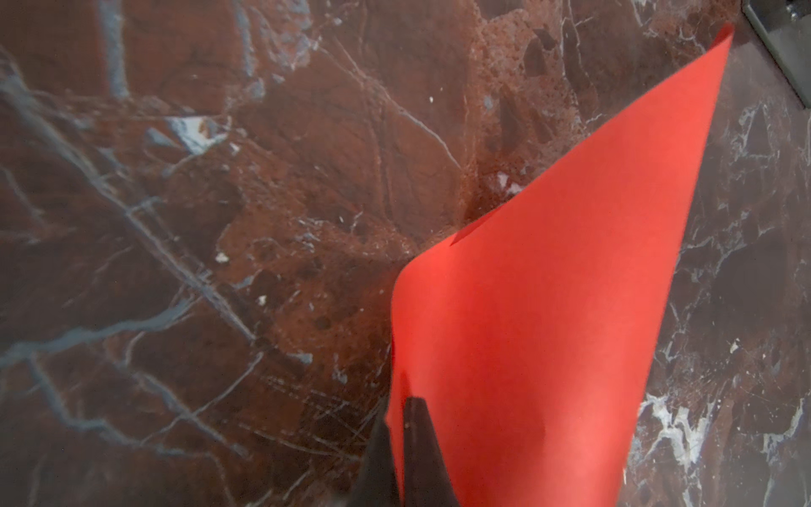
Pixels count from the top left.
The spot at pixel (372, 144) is 0.0in above the countertop.
